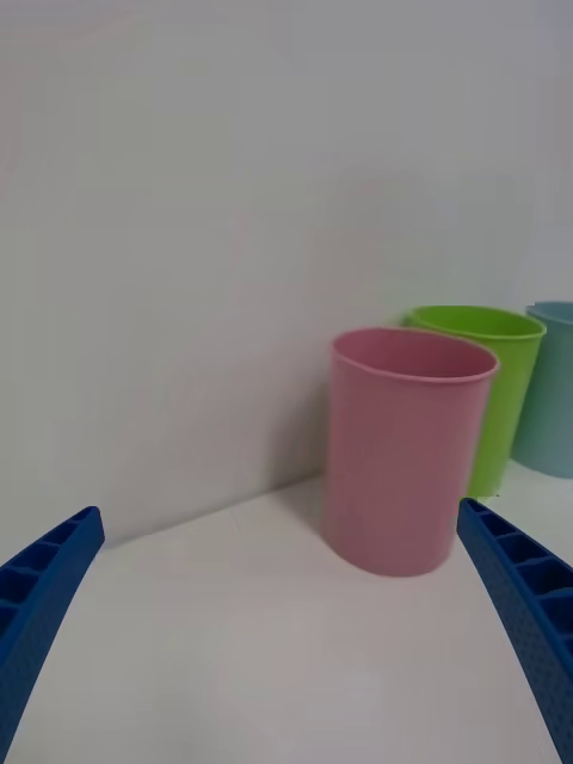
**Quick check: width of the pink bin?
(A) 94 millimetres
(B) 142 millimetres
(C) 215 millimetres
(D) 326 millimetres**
B

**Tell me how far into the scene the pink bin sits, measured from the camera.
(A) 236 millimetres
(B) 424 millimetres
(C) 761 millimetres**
B

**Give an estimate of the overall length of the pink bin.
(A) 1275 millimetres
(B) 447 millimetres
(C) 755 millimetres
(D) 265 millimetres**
D

